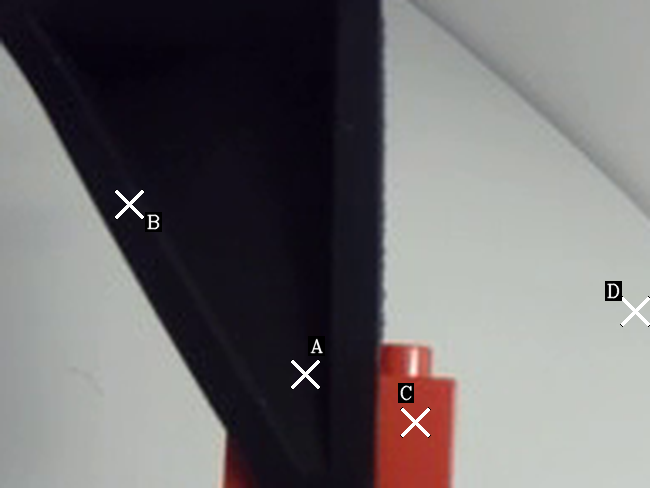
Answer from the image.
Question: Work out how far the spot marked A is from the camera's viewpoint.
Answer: ~10 centimetres

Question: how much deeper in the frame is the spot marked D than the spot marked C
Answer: ~45 centimetres

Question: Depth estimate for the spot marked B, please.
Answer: ~9 centimetres

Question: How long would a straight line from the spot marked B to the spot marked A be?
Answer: ~3 centimetres

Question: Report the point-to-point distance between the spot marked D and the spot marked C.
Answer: ~50 centimetres

